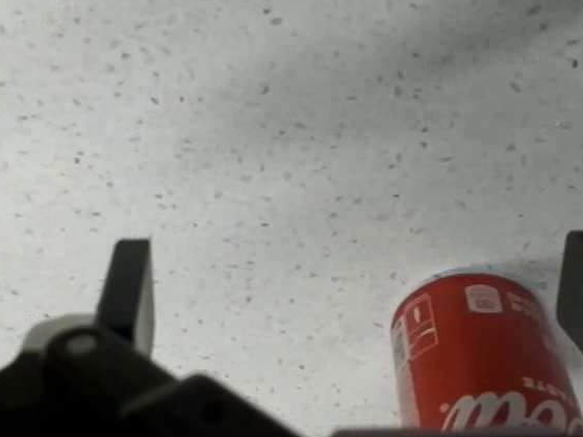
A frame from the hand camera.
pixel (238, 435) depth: 8.8 centimetres
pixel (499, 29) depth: 23.0 centimetres
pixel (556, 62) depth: 23.6 centimetres
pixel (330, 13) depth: 22.7 centimetres
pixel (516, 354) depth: 25.3 centimetres
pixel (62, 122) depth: 25.2 centimetres
